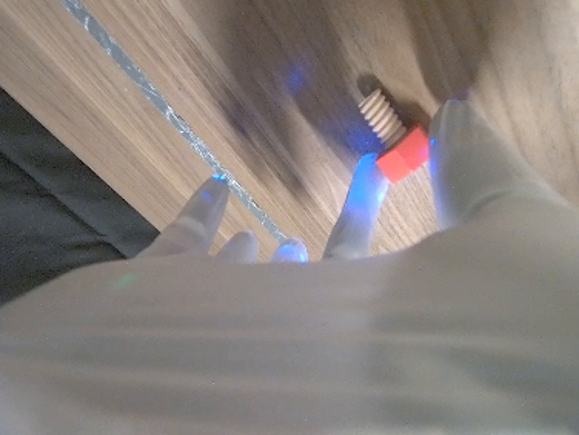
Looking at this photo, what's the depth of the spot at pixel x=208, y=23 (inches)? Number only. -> 6.7
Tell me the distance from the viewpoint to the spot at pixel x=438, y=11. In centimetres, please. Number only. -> 11.5
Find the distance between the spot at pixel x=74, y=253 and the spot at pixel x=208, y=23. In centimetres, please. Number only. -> 37.1
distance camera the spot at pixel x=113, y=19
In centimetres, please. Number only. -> 20.5
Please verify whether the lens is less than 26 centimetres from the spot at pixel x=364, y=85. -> Yep.
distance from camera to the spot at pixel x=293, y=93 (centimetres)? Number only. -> 17.3
